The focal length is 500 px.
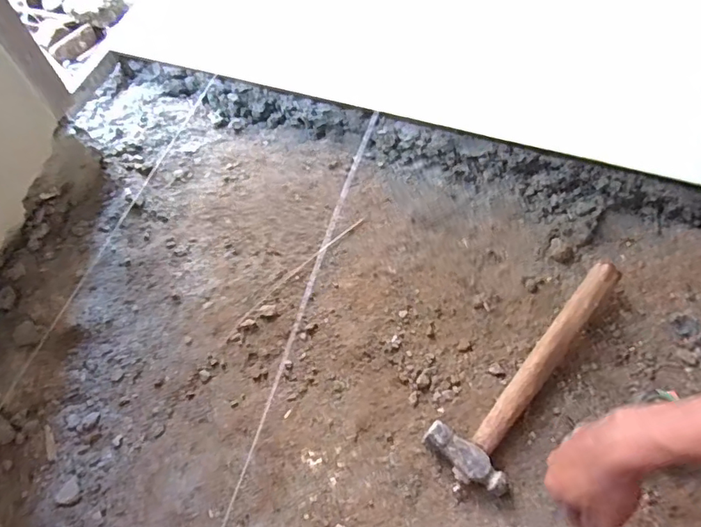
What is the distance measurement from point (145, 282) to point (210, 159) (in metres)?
0.232

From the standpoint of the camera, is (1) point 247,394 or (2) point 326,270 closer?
(1) point 247,394

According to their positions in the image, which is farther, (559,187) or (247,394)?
(559,187)

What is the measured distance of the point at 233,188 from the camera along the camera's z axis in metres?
0.778

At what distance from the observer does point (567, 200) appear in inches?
28.95

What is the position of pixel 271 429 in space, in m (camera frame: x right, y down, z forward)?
(-0.096, 0.201, 0.613)

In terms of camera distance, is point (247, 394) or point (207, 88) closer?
point (247, 394)

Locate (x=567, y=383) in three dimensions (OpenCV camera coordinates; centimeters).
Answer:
(26.8, 14.9, 62.8)

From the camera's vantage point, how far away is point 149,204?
30.41 inches

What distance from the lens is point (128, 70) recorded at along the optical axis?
88.4cm

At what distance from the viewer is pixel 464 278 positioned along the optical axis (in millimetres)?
707

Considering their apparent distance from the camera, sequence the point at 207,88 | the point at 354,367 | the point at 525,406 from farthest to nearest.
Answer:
1. the point at 207,88
2. the point at 354,367
3. the point at 525,406

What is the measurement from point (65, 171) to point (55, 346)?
0.254m

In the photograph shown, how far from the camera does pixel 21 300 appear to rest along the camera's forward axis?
2.253ft

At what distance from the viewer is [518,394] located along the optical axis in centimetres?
58.8

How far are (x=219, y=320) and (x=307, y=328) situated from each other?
12.2 centimetres

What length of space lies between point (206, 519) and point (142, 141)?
575 mm

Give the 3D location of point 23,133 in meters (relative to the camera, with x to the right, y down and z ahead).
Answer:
(-0.438, -0.174, 0.658)

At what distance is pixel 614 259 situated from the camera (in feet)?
2.349

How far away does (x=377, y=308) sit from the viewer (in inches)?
27.21

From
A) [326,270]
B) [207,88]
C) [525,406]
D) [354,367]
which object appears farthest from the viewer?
[207,88]

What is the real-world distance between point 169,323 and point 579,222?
1.943 ft

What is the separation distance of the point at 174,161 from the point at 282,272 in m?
0.275
